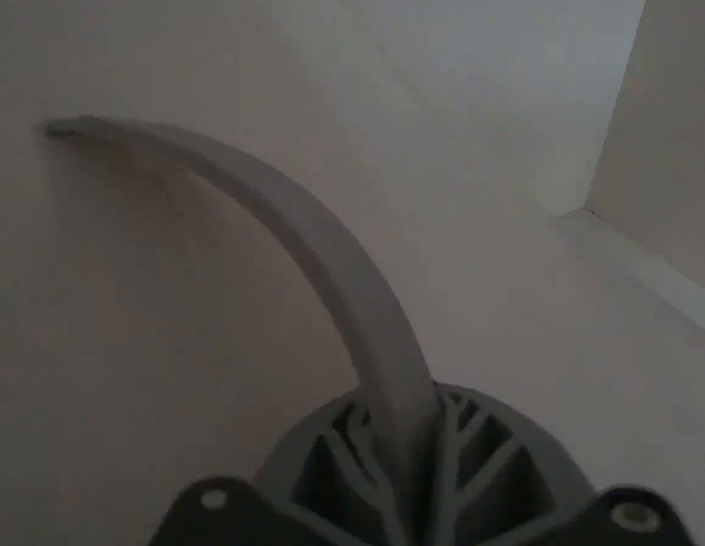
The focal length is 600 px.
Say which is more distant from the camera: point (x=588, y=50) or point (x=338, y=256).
point (x=588, y=50)
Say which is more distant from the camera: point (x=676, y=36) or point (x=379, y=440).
point (x=676, y=36)
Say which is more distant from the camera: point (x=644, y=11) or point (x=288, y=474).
point (x=644, y=11)
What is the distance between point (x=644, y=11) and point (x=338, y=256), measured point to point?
around 0.578 m
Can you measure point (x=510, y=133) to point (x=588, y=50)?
around 0.116 m
